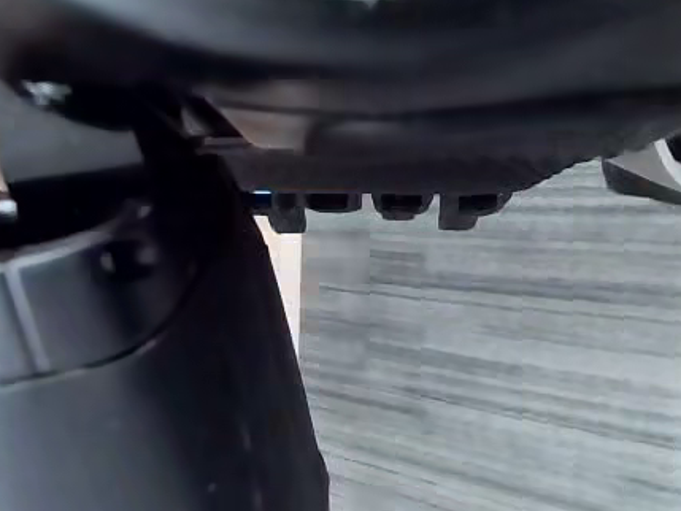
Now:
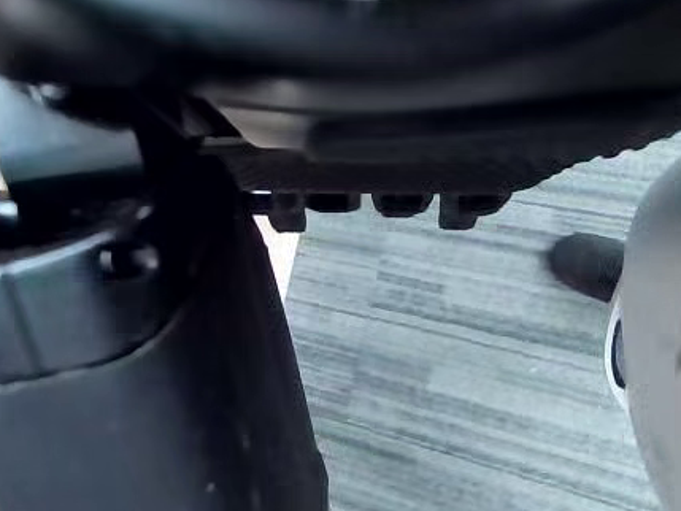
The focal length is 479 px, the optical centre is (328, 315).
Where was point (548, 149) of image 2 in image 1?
on the gripper
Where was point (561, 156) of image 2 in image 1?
on the gripper
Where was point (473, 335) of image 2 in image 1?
[460, 295]
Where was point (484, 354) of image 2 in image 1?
[472, 311]
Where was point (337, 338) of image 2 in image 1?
[347, 315]
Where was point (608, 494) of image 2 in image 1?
[601, 425]
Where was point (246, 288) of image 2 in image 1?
on the gripper
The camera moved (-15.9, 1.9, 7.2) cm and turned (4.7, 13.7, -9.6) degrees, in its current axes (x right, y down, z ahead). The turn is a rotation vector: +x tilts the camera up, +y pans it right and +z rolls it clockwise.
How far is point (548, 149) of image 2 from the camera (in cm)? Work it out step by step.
Match in image 1: it moves with the camera, so can't triangulate
Depth: about 6.1 cm
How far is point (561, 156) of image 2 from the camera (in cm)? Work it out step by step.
Match in image 1: it moves with the camera, so can't triangulate
Depth: about 6.3 cm
